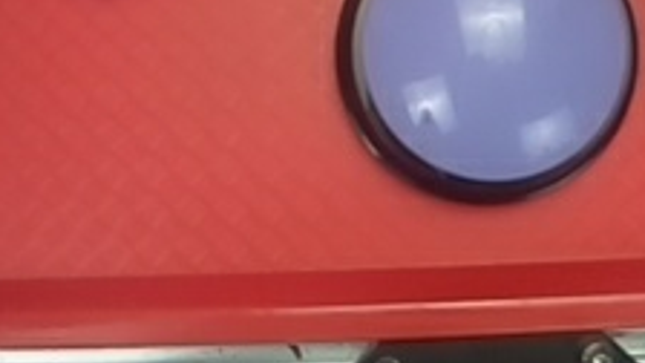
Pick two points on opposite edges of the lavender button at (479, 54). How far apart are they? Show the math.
True size ~ 7.8 cm
Opposite edges: (346, 54), (634, 54)
Apparent size = 634 - 346 = 288 px
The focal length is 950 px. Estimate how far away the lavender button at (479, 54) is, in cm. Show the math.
Depth = focal length * true size / apparent size = 950 * 7.8 / 288 = 25.7 cm
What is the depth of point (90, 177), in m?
0.279
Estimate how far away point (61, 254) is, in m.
0.278
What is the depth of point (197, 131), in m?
0.281
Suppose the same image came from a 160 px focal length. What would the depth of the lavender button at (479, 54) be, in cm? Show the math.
Depth = focal length * true size / apparent size = 160 * 7.8 / 288 = 4.3 cm
